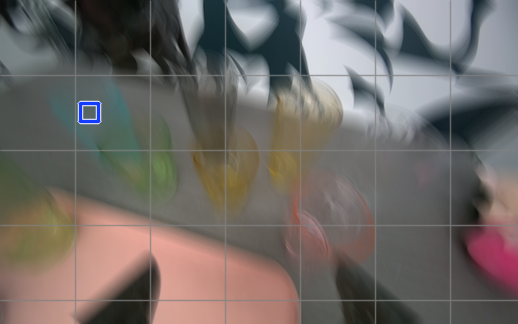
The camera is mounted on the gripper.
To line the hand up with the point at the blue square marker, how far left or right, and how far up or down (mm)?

left by 193 / up by 40

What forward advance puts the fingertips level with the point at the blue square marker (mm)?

168

